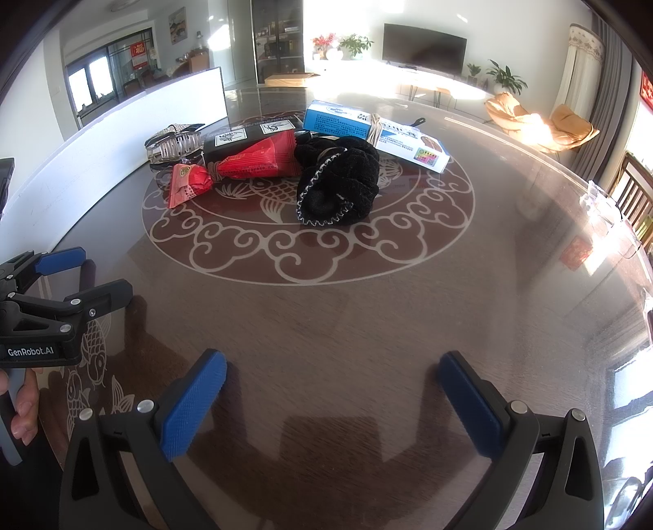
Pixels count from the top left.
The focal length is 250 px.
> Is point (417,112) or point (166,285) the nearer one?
point (166,285)
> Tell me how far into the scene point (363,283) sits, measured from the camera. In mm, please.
~135 millimetres
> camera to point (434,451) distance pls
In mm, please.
~83 millimetres
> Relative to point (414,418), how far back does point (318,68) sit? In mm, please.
~2092 millimetres
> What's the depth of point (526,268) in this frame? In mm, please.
~143 millimetres
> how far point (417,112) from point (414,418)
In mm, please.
~446 millimetres
